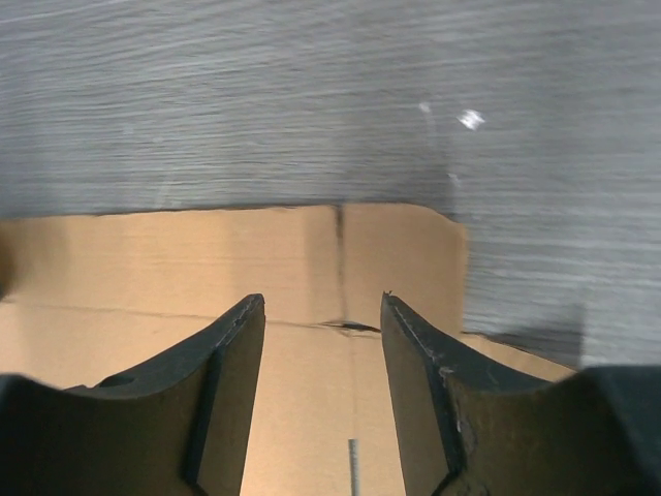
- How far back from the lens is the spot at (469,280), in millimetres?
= 174
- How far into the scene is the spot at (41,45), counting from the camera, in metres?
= 0.23
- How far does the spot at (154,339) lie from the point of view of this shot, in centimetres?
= 24
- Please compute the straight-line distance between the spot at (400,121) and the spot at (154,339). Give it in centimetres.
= 18
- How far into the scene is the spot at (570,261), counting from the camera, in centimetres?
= 16
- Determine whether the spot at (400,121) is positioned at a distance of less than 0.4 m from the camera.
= Yes.
